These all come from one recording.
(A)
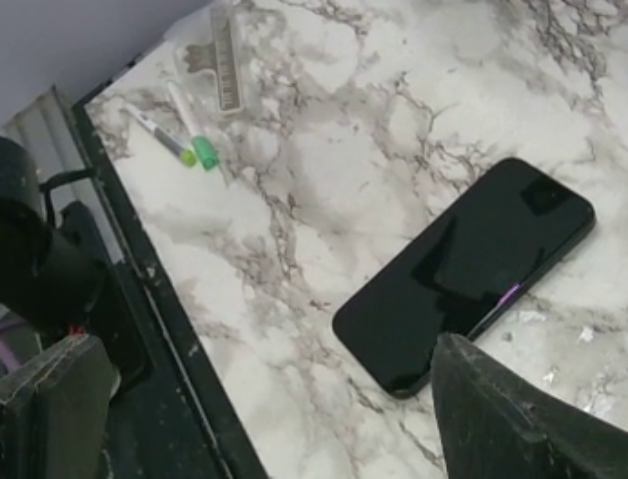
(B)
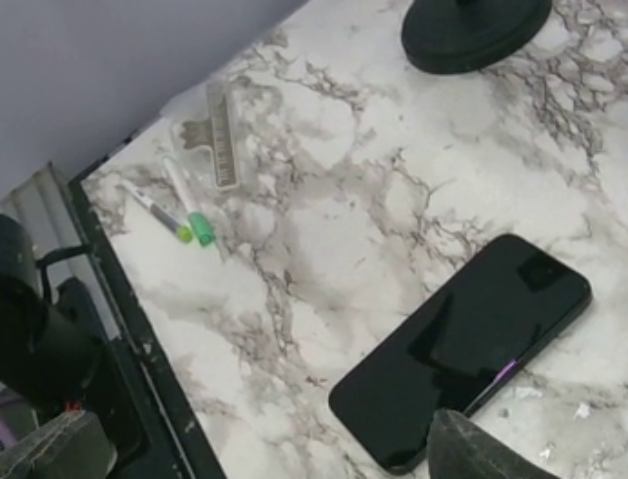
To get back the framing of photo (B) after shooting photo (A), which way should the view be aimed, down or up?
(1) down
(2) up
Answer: 2
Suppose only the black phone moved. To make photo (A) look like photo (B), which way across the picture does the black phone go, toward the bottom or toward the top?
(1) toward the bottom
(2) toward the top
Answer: 1
